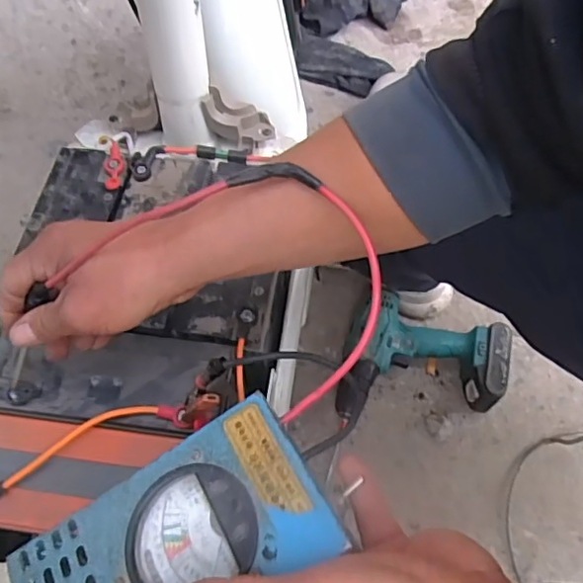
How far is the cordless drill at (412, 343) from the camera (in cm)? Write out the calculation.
Endpoints: (343, 354), (510, 354)
Physical size ~ 21.6 cm
Size in pixels = 510 - 343 = 167 px
Focal length ~ 570 px
Depth = focal length * physical size / size in pixels = 570 * 21.6 / 167 = 73.7 cm
